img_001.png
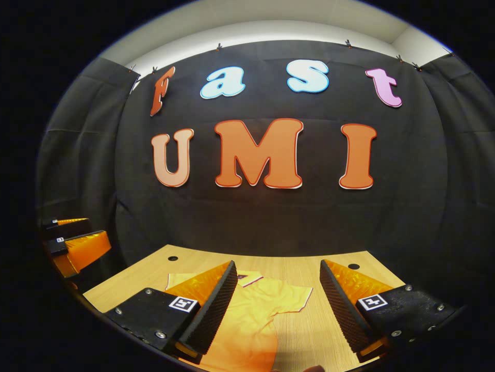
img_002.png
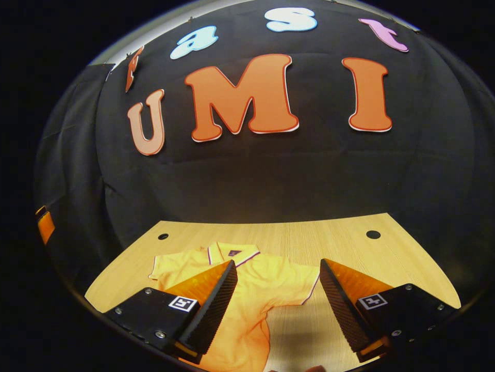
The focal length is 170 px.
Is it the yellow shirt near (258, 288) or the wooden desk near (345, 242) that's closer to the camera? The yellow shirt.
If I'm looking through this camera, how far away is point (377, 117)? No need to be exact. 36 cm.
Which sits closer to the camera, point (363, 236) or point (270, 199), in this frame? Point (363, 236).
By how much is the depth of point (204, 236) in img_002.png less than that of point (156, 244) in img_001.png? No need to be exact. 21 cm.
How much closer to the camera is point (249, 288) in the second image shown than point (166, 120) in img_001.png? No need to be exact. 41 cm.
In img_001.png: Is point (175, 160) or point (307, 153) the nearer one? Point (307, 153).
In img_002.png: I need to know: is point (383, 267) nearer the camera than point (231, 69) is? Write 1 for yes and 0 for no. 1
